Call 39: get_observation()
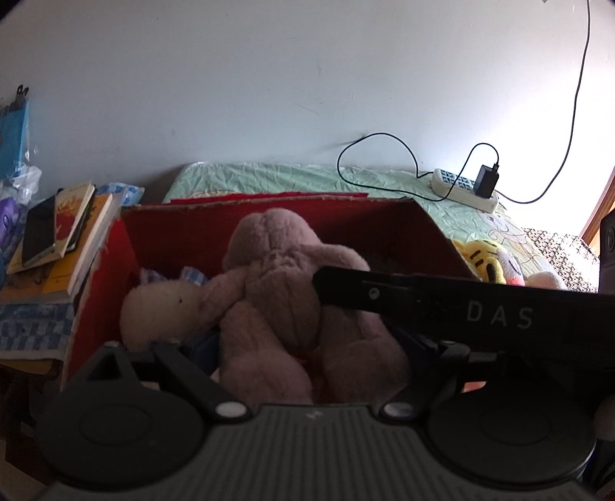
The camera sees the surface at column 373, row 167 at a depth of 0.643 meters.
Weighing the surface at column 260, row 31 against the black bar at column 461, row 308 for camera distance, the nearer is the black bar at column 461, row 308.
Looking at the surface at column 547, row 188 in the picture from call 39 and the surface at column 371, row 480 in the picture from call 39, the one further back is the surface at column 547, row 188 in the picture from call 39.
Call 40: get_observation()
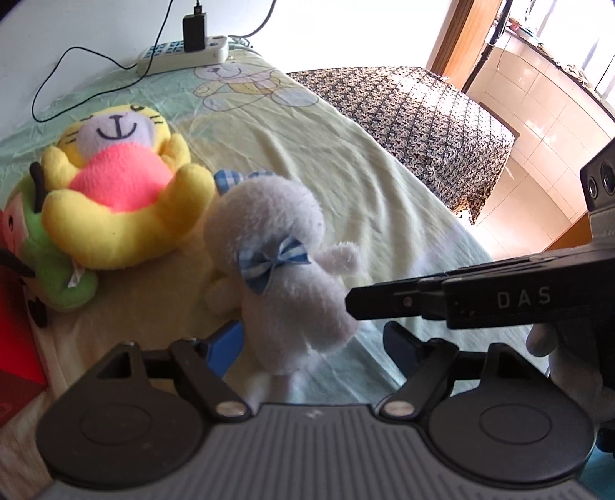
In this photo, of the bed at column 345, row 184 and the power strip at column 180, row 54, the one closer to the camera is the bed.
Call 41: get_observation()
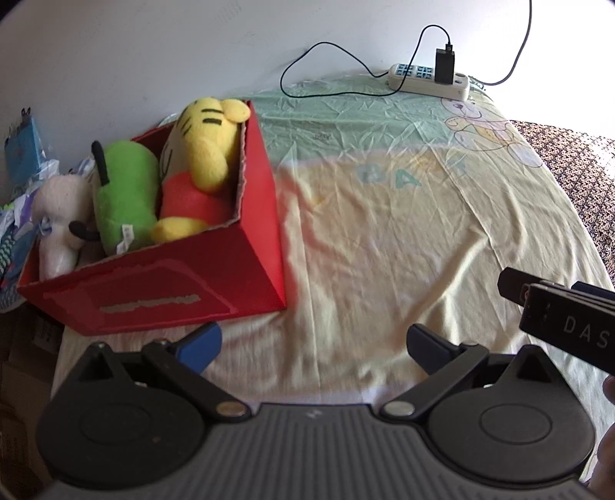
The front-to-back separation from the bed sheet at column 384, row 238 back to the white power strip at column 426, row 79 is 0.150 meters.
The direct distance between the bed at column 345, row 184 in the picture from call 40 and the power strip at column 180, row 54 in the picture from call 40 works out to 0.379 meters.
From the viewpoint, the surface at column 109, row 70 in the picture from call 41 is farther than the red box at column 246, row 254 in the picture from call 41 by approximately 0.251 meters.
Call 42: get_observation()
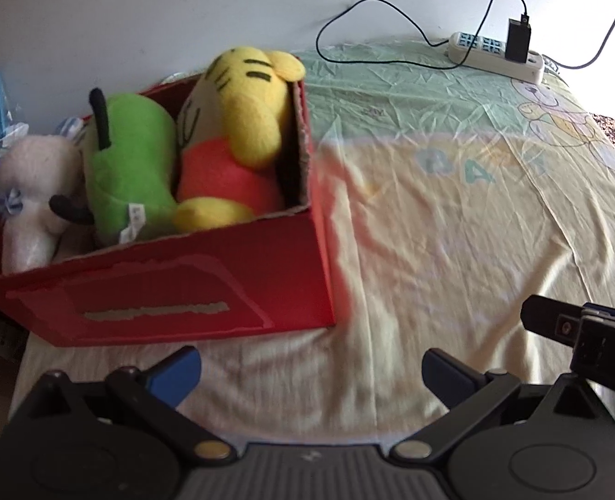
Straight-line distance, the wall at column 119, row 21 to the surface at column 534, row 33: 0.818 meters.
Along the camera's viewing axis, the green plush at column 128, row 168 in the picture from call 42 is 0.182 meters out.
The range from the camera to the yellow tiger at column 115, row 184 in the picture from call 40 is 0.151 meters.
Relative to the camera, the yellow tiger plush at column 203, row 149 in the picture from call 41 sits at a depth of 0.192 meters.
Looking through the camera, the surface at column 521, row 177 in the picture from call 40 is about 1.868 meters away.
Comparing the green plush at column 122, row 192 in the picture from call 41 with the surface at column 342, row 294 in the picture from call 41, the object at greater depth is the surface at column 342, row 294 in the picture from call 41.
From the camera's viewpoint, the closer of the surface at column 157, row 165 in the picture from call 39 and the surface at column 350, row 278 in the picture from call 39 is the surface at column 350, row 278 in the picture from call 39.
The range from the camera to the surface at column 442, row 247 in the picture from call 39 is 0.242 meters.
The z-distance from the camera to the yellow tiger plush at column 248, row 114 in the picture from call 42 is 0.181 meters.
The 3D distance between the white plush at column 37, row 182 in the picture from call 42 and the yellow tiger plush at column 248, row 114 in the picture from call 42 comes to 0.162 meters.
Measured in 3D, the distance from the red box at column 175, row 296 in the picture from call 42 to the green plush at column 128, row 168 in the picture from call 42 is 0.084 meters.
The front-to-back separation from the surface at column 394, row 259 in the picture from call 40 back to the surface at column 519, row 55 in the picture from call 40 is 1.097 meters.
